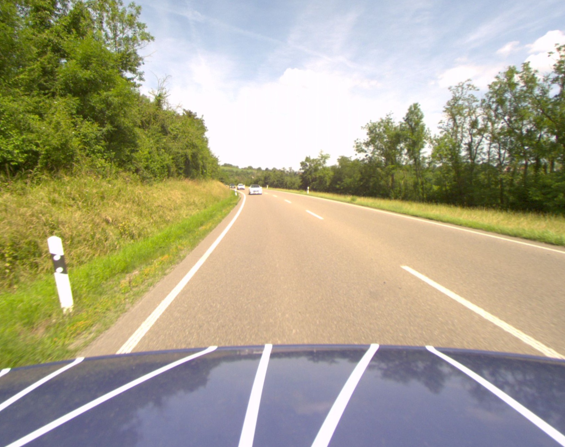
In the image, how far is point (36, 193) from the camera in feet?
29.0

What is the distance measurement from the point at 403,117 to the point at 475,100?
30.9 ft

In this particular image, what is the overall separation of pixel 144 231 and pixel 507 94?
3987 cm

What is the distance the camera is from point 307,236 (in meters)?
9.95

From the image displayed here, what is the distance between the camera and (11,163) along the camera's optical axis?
8.05 m

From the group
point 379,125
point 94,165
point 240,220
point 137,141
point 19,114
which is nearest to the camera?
point 19,114

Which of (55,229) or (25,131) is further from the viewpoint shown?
(25,131)

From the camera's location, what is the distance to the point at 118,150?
14.7 metres

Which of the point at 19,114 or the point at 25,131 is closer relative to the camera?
the point at 19,114

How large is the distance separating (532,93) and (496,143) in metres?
7.27

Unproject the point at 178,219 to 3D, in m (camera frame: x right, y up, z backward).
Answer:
(-4.74, 0.23, -14.18)

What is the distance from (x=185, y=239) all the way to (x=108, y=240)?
2.19 metres

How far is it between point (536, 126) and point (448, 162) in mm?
9415

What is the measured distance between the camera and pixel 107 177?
41.5 feet

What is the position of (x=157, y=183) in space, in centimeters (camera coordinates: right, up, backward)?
(-763, 246, -1863)

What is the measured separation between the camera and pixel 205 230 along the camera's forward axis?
37.3ft

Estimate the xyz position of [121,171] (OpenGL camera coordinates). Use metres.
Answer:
(-8.13, 2.64, -15.30)

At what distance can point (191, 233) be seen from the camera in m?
10.4

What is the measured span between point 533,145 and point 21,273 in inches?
1751

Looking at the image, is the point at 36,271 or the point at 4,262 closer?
the point at 4,262

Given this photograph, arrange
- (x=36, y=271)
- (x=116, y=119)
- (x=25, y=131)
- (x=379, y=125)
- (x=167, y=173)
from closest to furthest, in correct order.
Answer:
(x=36, y=271)
(x=25, y=131)
(x=116, y=119)
(x=167, y=173)
(x=379, y=125)

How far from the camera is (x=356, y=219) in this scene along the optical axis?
14.0 m

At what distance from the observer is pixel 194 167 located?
3255 cm
